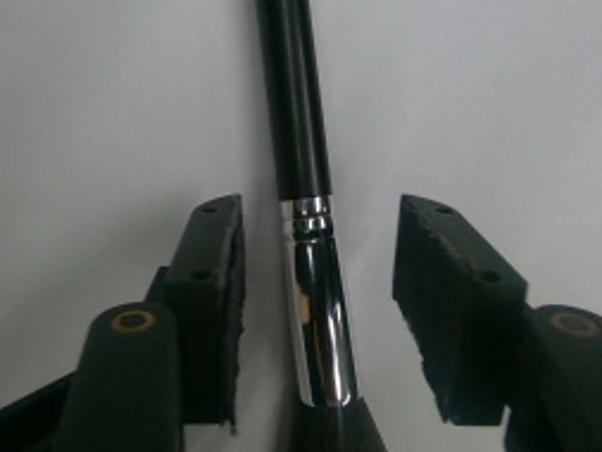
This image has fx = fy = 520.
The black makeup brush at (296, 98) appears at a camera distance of 11.4cm.
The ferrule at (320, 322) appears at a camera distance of 10.9cm.
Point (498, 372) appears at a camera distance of 7.5cm.
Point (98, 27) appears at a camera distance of 11.3cm.
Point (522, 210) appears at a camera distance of 14.4cm.
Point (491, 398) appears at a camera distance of 7.6cm.
